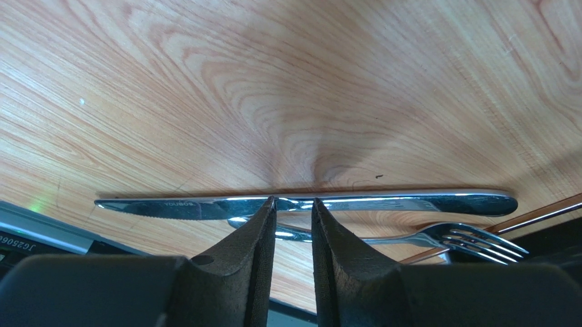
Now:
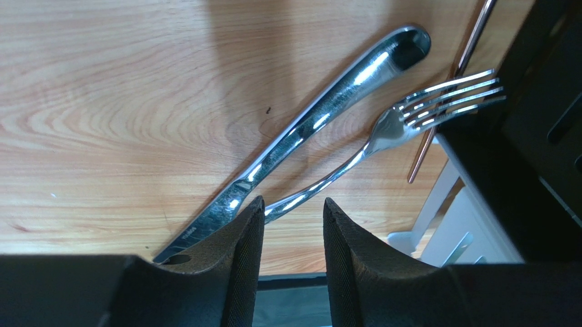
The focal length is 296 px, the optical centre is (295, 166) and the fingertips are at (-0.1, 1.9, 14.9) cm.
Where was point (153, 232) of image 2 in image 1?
[140, 189]
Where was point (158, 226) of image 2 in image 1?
[157, 189]
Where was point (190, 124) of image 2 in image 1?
[313, 145]
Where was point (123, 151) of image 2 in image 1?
[225, 121]
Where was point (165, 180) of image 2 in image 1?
[226, 164]
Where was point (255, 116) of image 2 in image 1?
[365, 173]
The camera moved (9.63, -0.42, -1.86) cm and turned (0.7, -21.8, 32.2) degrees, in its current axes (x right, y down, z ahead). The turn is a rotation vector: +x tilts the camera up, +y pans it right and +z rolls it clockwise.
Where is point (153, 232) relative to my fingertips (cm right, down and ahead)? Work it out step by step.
In image 1: (140, 189)
Lens distortion: small
Corrected for the turn = (140, 189) rotated by (-0.7, 21.8, -32.2) degrees = (292, 232)
Parallax in x = 292 − 153 = 139 px
Pixels from centre = 292 − 295 = -3 px
Depth = (focal length × move right − pixels from centre × move ahead) ÷ parallax = (296 × 9.63 − (-3) × (-1.86)) ÷ 139 = (2850.48 − 5.58) ÷ 139 = 2844.9 ÷ 139 = 20.5 cm
Right of the camera = (x − centre x) × depth ÷ focal length = (153 − 295) × 20.5 ÷ 296 = -9.8 cm
Down from the camera = (y − centre y) × depth ÷ focal length = (232 − 166) × 20.5 ÷ 296 = 4.6 cm
From the fingertips = (right, down, depth) − fingertips = (-9.8, 4.6, 20.5) − (-0.1, 1.9, 14.9) = (-9.7, 2.7, 5.6) cm
If I closed now, would that point be between the fingertips? no
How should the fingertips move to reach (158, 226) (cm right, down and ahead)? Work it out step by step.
In image 1: (157, 189)
Lens distortion: small
Corrected for the turn = (157, 189) rotated by (-0.7, 21.8, -32.2) degrees = (304, 225)
Parallax in x = 304 − 158 = 146 px
Pixels from centre = 304 − 295 = 9 px
Depth = (focal length × move right − pixels from centre × move ahead) ÷ parallax = (296 × 9.63 − 9 × (-1.86)) ÷ 146 = (2850.48 − (-16.74)) ÷ 146 = 2867.22 ÷ 146 = 19.6 cm
Right of the camera = (x − centre x) × depth ÷ focal length = (158 − 295) × 19.6 ÷ 296 = -9.1 cm
Down from the camera = (y − centre y) × depth ÷ focal length = (226 − 166) × 19.6 ÷ 296 = 4.0 cm
From the fingertips = (right, down, depth) − fingertips = (-9.1, 4.0, 19.6) − (-0.1, 1.9, 14.9) = (-9.0, 2.1, 4.7) cm
If I closed now, would that point be between the fingertips? no
